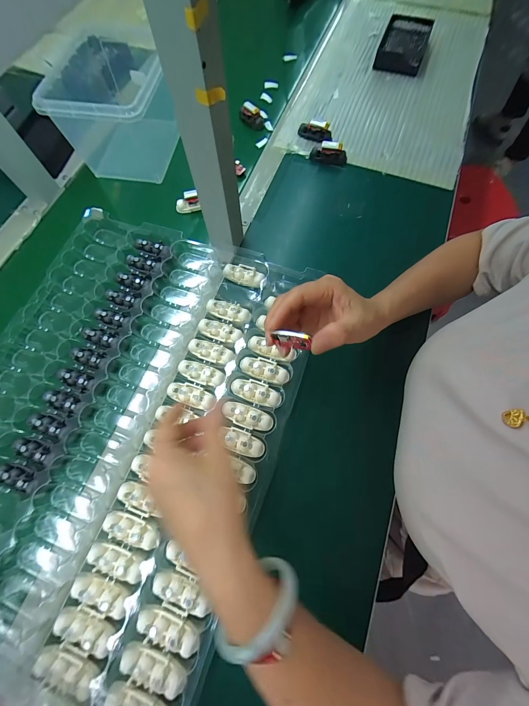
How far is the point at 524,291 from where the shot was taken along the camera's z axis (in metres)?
0.216

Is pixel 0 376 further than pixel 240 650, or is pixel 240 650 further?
pixel 0 376

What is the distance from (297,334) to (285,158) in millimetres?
436

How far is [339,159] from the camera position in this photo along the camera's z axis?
0.474 meters

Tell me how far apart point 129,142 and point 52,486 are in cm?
49.0

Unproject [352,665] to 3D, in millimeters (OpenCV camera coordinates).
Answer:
(65, 231, 196)

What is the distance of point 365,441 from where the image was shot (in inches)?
11.99

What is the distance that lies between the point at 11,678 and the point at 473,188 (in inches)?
51.63

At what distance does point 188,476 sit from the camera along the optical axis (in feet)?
0.615

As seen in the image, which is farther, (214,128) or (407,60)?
(407,60)

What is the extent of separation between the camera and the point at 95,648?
0.839ft

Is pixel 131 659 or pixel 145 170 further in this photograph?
pixel 145 170

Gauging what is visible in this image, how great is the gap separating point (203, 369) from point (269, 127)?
0.510m

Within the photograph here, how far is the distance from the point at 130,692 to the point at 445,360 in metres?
0.428

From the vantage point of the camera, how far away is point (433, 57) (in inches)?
22.58

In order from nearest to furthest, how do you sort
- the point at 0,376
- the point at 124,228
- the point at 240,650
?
1. the point at 240,650
2. the point at 0,376
3. the point at 124,228

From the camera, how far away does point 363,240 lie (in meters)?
0.476

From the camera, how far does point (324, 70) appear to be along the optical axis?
0.587 metres

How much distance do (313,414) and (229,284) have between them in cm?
22.2

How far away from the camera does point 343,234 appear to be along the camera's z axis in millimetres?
462

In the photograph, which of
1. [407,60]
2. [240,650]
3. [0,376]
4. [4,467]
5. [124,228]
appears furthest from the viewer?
[407,60]

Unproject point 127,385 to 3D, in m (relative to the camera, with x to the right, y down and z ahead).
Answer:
(-0.177, 0.042, 0.343)

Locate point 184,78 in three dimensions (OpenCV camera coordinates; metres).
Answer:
(-0.065, -0.225, 0.217)
